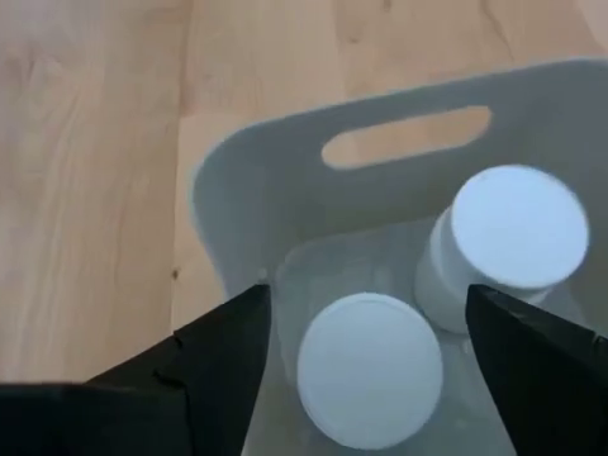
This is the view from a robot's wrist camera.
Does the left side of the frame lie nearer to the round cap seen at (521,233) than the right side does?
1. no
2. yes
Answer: 1
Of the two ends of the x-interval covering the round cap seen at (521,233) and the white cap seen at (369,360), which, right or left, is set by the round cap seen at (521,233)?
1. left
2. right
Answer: 2
